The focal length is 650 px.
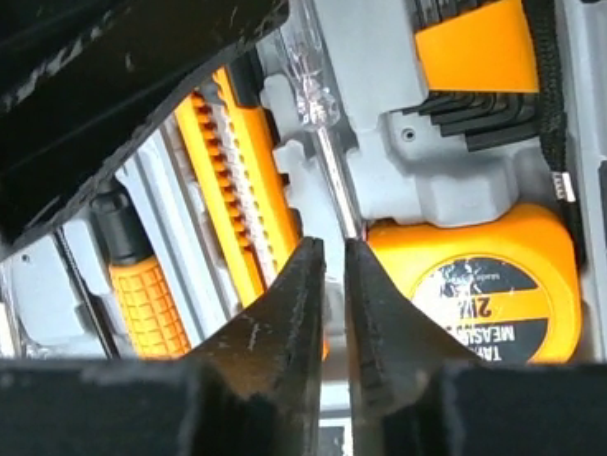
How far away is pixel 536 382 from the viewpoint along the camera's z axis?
3.4 cm

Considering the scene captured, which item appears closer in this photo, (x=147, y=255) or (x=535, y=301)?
(x=535, y=301)

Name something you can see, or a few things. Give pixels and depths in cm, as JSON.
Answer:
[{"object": "orange-gripped screwdriver", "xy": [147, 301], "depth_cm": 21.8}, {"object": "orange utility knife", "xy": [235, 194], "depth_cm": 20.0}, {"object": "orange tape measure", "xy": [485, 286], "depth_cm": 18.6}]

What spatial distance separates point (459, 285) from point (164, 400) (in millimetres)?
158

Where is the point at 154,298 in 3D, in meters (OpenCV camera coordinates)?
(-0.049, 0.023, 0.218)

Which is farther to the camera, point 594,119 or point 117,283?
point 117,283

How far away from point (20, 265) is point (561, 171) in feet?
0.59

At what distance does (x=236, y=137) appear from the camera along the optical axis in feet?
0.62

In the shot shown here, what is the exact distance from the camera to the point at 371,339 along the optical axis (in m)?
0.09

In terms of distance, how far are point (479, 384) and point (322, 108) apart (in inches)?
5.94

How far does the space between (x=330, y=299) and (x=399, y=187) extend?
0.05 meters

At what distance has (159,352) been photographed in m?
0.22

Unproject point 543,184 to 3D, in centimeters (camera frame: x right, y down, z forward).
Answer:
(7.0, -1.3, 18.4)

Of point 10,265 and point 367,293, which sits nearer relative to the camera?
point 367,293

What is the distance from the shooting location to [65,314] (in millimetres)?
235

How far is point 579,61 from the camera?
0.508ft

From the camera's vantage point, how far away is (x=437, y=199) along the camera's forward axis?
7.26 inches

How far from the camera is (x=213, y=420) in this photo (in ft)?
0.14
